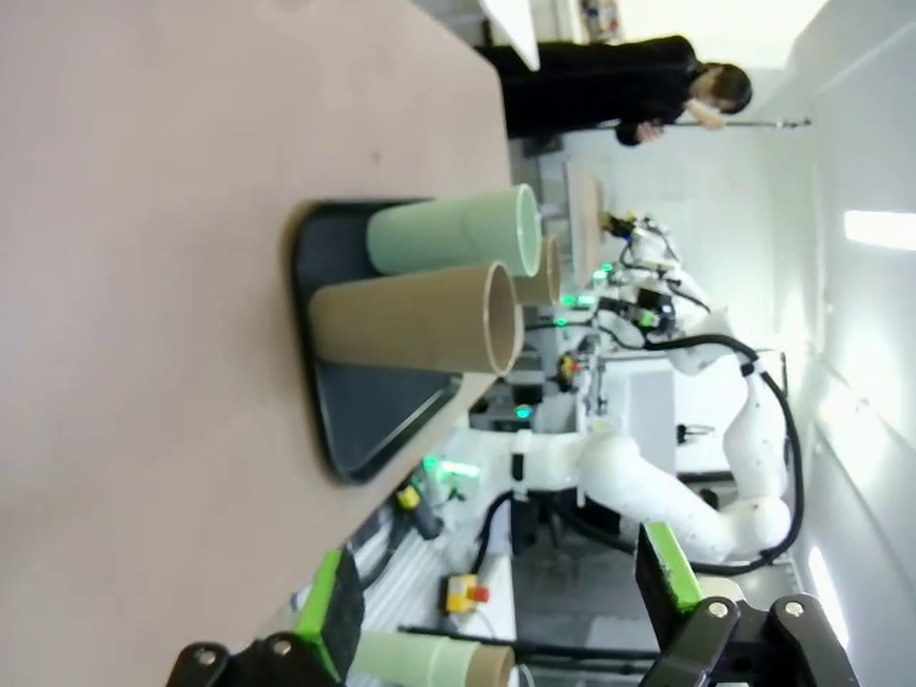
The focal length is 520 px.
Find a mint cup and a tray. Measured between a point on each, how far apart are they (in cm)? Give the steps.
Mint cup: pixel (447, 236), depth ~ 47.2 cm
Tray: pixel (375, 431), depth ~ 52.5 cm
Offset across the image ~ 20.1 cm
Depth offset = 52.5 - 47.2 = 5.3 cm
Distance = sqrt(offset across the image**2 + depth offset**2) = sqrt(20.1**2 + 5.3**2) = 20.8 cm
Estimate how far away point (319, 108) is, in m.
0.429
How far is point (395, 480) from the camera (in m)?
0.564
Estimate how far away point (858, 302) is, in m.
2.877
